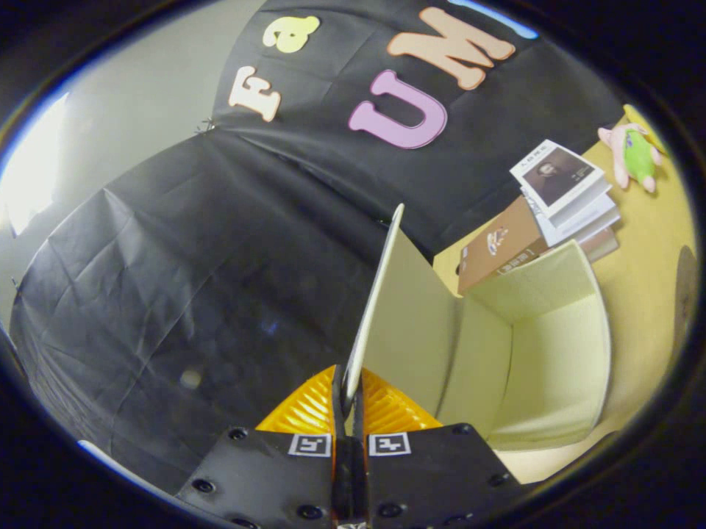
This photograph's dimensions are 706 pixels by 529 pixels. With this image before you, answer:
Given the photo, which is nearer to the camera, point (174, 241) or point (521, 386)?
point (521, 386)

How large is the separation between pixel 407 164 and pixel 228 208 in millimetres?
687

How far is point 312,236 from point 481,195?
26.38 inches

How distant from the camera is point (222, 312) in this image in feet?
1.882

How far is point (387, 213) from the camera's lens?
1.040 metres

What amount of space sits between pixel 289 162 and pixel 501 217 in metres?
0.894

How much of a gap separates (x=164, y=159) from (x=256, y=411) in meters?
1.200

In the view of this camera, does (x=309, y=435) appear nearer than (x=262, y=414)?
Yes

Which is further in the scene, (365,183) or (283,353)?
(365,183)

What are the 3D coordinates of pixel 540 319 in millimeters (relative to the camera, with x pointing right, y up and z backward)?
(340, -110, -329)

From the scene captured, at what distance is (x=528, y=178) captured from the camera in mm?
433

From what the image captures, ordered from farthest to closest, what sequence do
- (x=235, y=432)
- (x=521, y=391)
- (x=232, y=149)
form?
(x=232, y=149)
(x=521, y=391)
(x=235, y=432)

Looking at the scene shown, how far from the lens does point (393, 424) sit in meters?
0.077

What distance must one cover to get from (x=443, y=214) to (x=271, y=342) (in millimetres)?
857

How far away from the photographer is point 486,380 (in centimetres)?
26.7

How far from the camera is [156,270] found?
0.533m

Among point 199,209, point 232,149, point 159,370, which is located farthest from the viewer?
point 232,149

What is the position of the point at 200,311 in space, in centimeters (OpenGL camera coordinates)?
(-41.1, -14.2, -54.5)

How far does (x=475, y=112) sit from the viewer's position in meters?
0.554

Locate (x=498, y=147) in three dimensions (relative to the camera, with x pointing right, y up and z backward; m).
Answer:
(0.496, 0.465, -0.618)

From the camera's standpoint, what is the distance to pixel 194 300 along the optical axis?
553 mm

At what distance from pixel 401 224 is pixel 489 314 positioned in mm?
816

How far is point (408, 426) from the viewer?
7.5 cm
